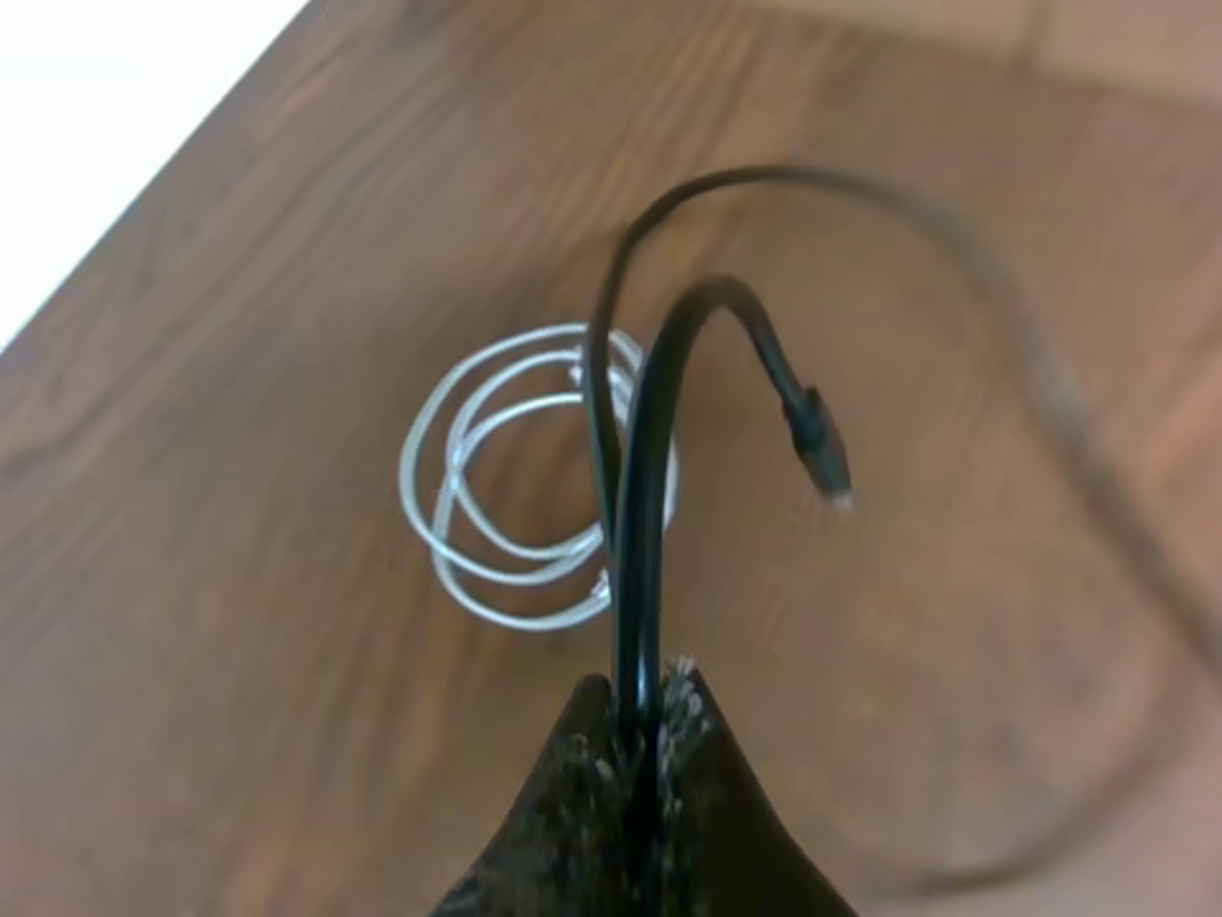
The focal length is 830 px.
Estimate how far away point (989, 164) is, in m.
0.336
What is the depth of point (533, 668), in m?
0.296
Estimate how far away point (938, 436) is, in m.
0.294
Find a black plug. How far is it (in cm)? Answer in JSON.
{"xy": [815, 434], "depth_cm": 30.1}
